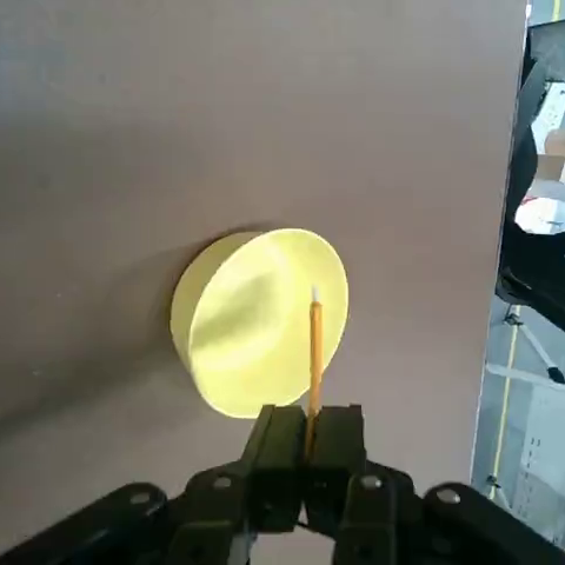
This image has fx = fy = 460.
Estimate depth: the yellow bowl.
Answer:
30.5 cm.
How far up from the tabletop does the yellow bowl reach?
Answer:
4.6 cm.
